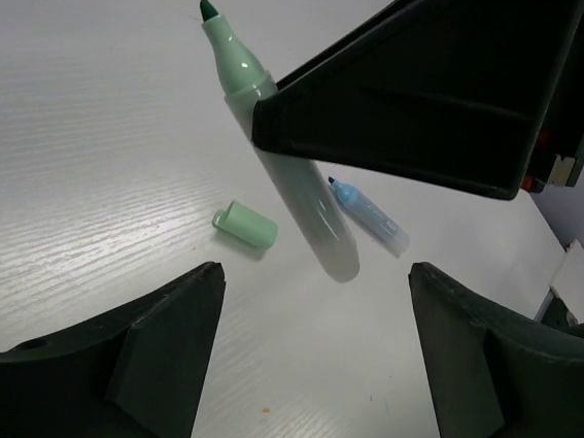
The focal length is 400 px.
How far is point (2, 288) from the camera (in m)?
0.203
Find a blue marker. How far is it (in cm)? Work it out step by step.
Position in the image: (359, 206)
Endpoints: (328, 179), (406, 249)
Apparent size = sqrt((406 - 328)**2 + (249 - 179)**2) = 105 px
Physical size ~ 10.5 cm
Depth = focal length * physical size / apparent size = 400 * 10.5 / 105 = 40.0 cm
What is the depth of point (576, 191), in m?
0.676
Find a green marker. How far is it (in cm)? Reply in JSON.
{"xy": [244, 79], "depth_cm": 11.6}
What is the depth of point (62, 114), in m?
0.256
